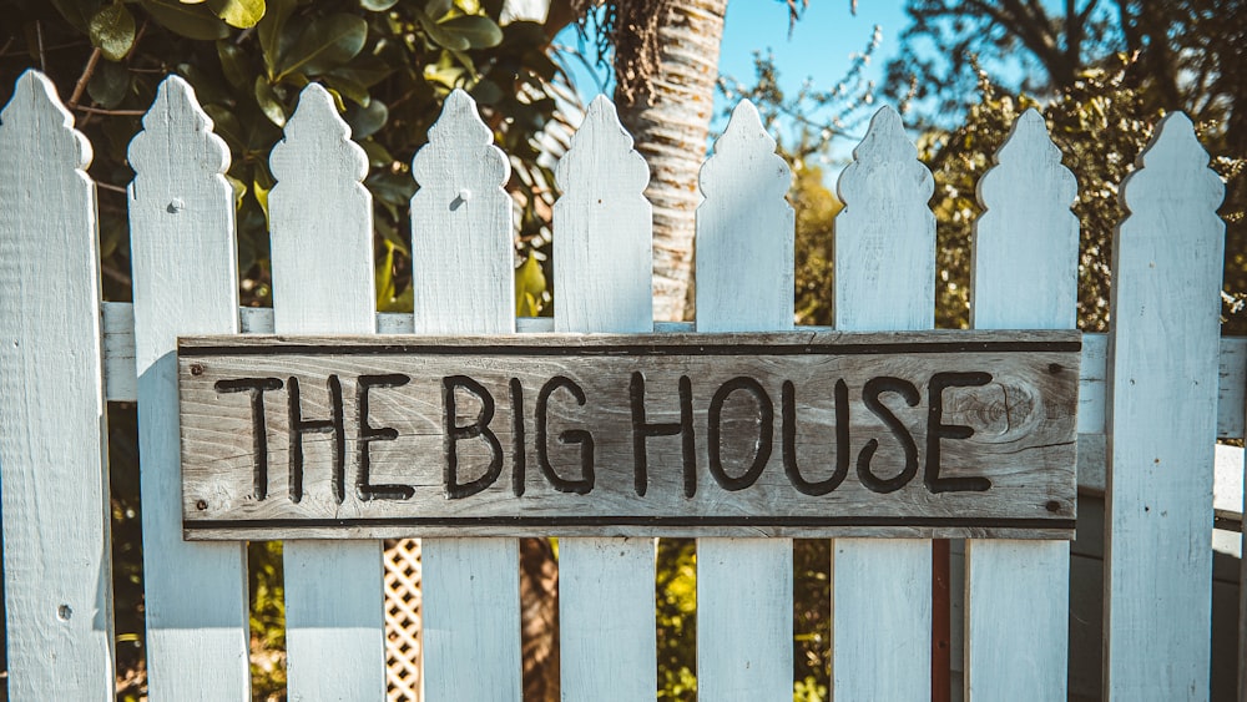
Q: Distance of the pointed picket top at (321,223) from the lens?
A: Approx. 62.4 centimetres
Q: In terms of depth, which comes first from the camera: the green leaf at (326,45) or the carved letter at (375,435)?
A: The carved letter
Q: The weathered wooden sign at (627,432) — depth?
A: Approx. 61.5 centimetres
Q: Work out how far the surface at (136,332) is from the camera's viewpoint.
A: Approx. 62.5 centimetres
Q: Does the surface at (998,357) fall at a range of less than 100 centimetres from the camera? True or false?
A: True
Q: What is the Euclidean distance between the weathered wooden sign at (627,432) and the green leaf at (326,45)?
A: Approx. 48.8 centimetres
